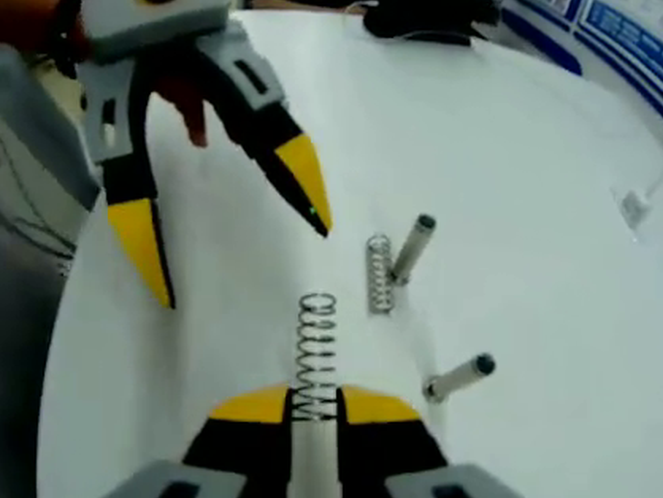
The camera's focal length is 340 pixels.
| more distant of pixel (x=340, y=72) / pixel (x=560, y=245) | pixel (x=340, y=72) |
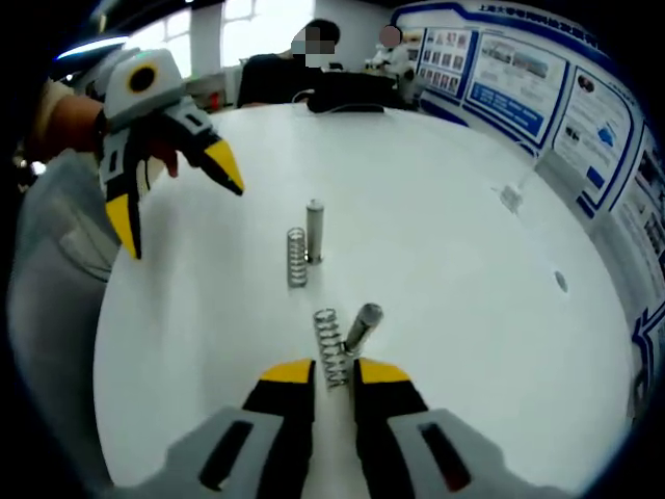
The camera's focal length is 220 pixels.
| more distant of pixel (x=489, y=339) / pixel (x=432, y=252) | pixel (x=432, y=252) |
